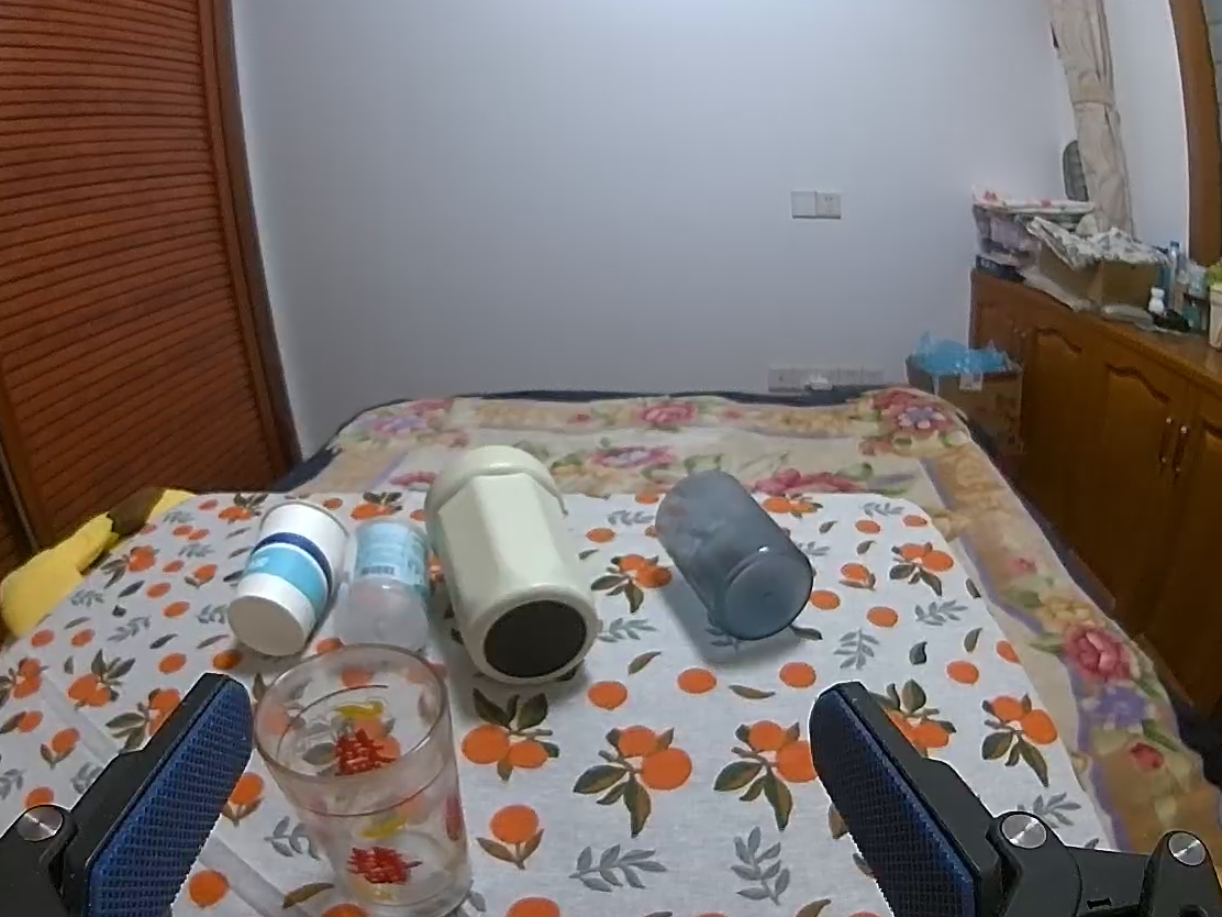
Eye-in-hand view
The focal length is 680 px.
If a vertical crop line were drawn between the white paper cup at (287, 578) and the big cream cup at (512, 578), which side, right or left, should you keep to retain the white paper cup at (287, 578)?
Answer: Left.
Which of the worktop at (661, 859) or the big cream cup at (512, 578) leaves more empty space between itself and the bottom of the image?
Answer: The big cream cup.
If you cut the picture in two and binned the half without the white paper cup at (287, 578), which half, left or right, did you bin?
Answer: Right.
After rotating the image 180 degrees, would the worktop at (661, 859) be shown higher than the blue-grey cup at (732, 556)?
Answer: Yes.
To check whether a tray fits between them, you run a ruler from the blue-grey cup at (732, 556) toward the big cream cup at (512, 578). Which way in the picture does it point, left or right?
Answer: Left.
